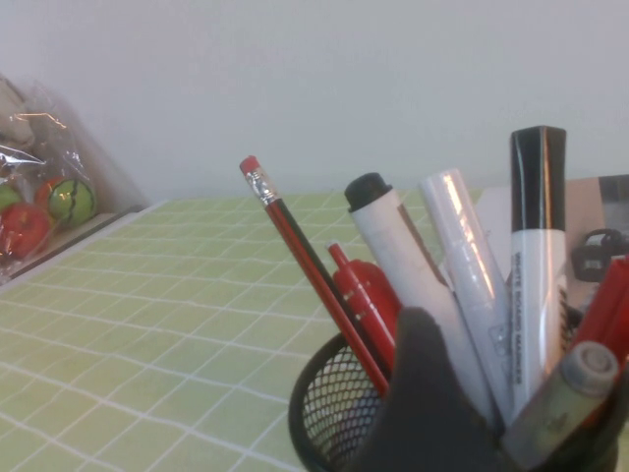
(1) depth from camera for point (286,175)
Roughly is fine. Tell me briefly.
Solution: The camera sees point (286,175) at a depth of 0.73 m.
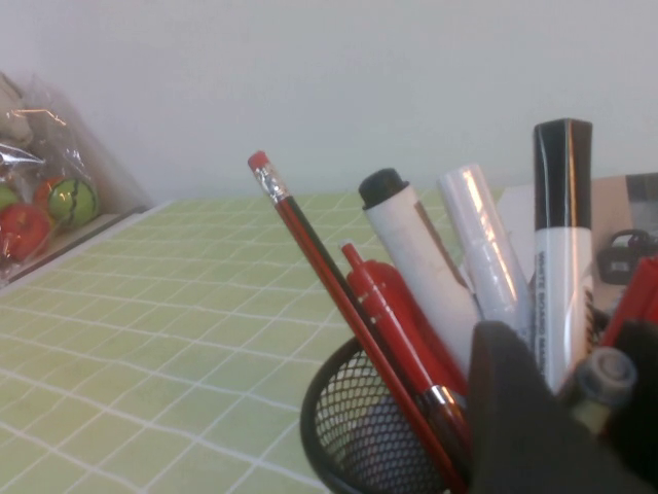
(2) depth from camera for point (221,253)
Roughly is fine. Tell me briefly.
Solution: The camera sees point (221,253) at a depth of 0.62 m.
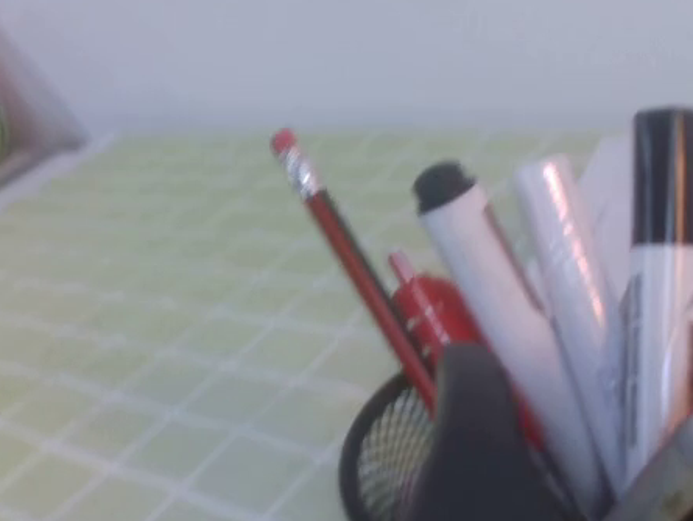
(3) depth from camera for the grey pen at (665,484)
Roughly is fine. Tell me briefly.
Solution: The camera sees the grey pen at (665,484) at a depth of 0.18 m.
